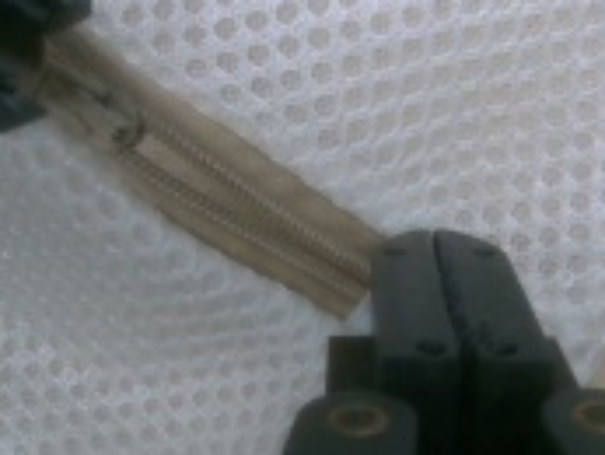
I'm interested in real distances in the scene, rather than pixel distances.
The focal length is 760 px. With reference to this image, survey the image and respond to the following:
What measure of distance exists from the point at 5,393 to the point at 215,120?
0.170 ft

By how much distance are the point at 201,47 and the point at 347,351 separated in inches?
2.13

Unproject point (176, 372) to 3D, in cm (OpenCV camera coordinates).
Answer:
(-1.8, 2.1, 11.2)

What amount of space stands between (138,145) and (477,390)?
0.222 feet

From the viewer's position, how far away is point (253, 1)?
11.0 centimetres

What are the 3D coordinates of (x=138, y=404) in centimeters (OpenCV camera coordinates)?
(-2.4, 2.6, 11.2)

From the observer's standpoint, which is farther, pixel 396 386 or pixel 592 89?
pixel 592 89

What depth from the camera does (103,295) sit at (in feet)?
0.38

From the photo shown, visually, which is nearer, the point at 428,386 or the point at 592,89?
the point at 428,386

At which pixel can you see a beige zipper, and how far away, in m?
(218, 201), 0.109 m

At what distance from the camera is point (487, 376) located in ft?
0.20

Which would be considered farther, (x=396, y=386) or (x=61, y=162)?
(x=61, y=162)

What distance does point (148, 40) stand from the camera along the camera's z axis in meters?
0.11

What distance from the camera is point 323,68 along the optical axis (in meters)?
0.11

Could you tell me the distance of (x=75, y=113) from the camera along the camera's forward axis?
112mm

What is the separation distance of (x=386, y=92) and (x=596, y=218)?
33 millimetres

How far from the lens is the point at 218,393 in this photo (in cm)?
10.9

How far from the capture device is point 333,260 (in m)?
0.11
